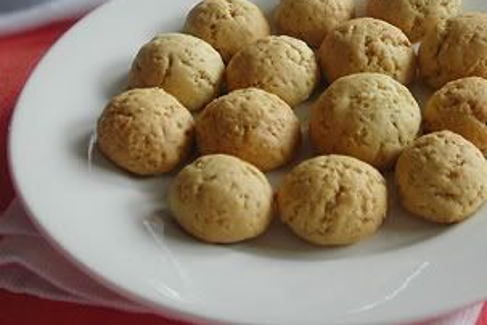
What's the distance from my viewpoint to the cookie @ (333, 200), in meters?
About 0.572 m from the camera.
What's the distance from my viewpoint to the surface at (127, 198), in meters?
About 0.593 m from the camera.
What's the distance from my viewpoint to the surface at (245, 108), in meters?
About 0.608 m from the camera.
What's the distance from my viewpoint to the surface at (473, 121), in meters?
About 0.607 m from the camera.
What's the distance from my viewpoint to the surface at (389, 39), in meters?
About 0.648 m from the camera.
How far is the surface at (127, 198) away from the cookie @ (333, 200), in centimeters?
approx 7.1 cm
